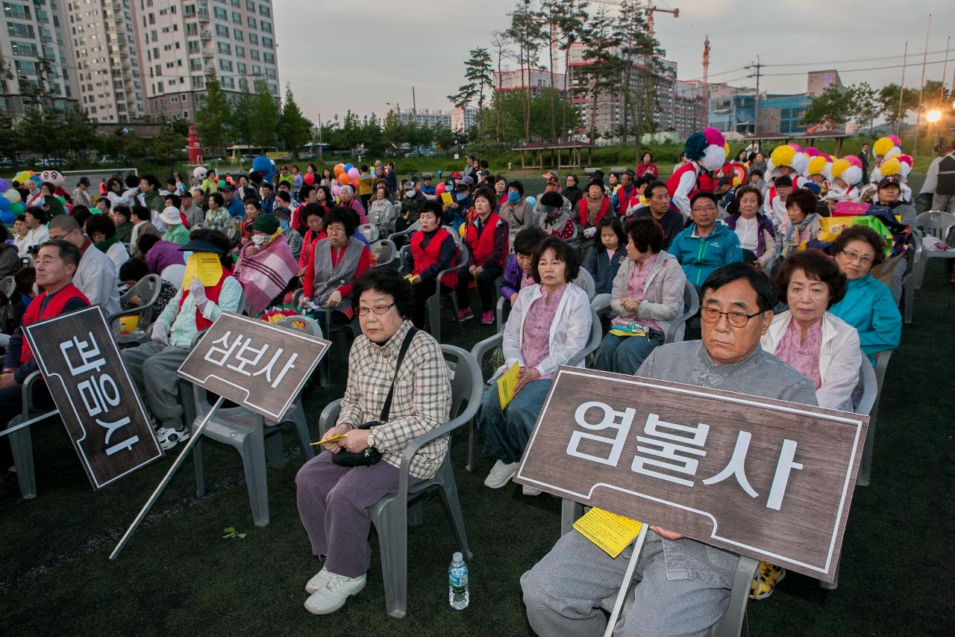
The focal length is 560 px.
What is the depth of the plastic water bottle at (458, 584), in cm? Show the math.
Opposite edges: (457, 551), (459, 610)
Actual size ≈ 26.7 cm
Apparent size = √((459 - 457)² + (610 - 551)²) = 59 px
Depth = focal length · actual size / apparent size = 560 · 26.7 / 59 = 253.4 cm
